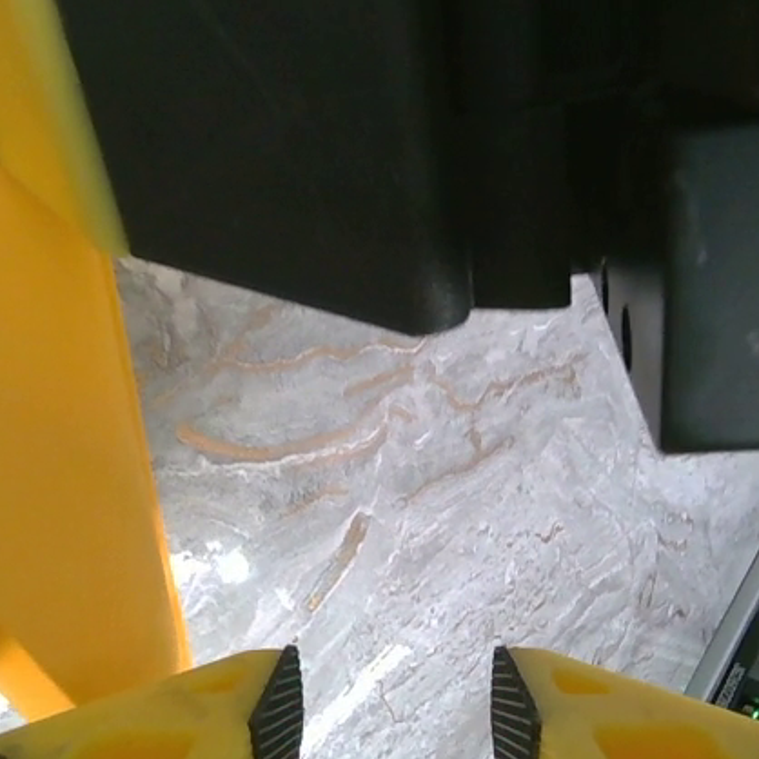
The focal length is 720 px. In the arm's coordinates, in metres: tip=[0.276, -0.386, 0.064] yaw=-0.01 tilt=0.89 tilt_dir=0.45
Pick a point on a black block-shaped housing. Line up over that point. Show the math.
Black block-shaped housing: pixel (289, 146)
Where the gripper would land: (188, 598)
Gap right in the image ≈ -0.023 m (measured in the arm's xy plane; from this camera angle, the point appears right of the landing spot)
Gap up in the image ≈ 0.062 m
Image right, in the arm's axes = (cos(yaw), sin(yaw)) = (cos(-0.01), sin(-0.01)) = (1.000, -0.010)
Image up, in the arm's axes = (-sin(yaw), cos(yaw)) = (0.010, 1.000)
Move = gap right × image right + gap up × image up = -0.023 × (1.000, -0.010) + 0.062 × (0.010, 1.000) = (-0.022, 0.062) m
Target = tip + move = (0.276, -0.386) + (-0.022, 0.062) = (0.254, -0.324) m
Distance to move = √((-0.022)² + 0.062²) = 0.066 m
Lined up before the move (within 0.02 m)? 0.066 ≥ 0.02, so no
